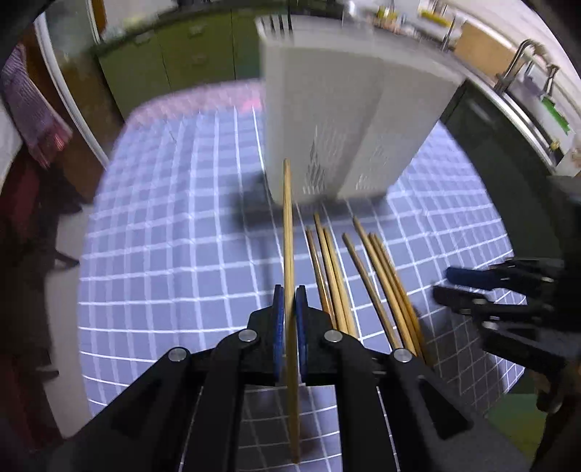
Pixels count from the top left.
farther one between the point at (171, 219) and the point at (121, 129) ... point at (121, 129)
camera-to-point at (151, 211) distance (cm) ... 21.0
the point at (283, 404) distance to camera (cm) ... 14.5
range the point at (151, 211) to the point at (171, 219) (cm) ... 3.0
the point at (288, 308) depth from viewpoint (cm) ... 11.3
